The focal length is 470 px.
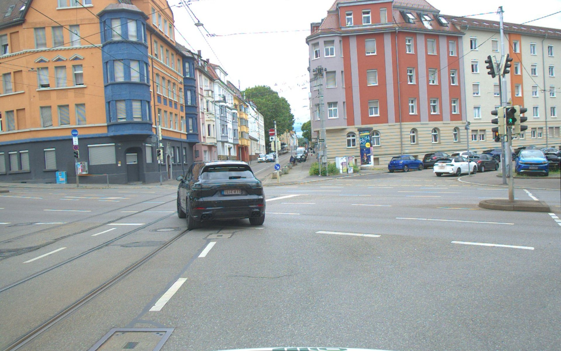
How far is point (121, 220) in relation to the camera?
1483 centimetres

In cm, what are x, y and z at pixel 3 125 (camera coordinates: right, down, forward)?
(-2654, -425, 4443)

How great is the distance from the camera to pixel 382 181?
3160 cm

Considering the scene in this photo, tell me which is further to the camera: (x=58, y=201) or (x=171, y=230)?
(x=58, y=201)

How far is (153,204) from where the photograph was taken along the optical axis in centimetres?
2061

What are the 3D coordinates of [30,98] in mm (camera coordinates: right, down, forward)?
(-22817, -6325, 42268)

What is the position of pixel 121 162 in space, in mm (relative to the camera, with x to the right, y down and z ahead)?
(-14560, -887, 41945)

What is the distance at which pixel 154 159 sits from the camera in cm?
4579

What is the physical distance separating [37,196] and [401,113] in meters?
38.9

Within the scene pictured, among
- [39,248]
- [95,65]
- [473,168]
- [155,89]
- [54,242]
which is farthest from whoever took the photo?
[155,89]

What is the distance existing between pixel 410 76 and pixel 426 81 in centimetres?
191

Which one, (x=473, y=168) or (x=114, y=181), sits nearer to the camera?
(x=473, y=168)

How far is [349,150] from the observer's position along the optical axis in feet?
177

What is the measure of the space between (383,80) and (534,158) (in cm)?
2568

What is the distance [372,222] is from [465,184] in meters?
16.5

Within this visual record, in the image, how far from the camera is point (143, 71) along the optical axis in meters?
41.6

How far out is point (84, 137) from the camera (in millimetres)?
42070

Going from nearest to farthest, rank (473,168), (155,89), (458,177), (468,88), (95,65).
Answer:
(458,177) < (473,168) < (95,65) < (155,89) < (468,88)

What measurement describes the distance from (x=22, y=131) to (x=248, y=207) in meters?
39.7

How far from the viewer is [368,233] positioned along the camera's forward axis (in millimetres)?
10591

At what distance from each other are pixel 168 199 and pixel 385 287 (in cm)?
1751

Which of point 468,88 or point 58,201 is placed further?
point 468,88

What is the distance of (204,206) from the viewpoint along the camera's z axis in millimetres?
10971
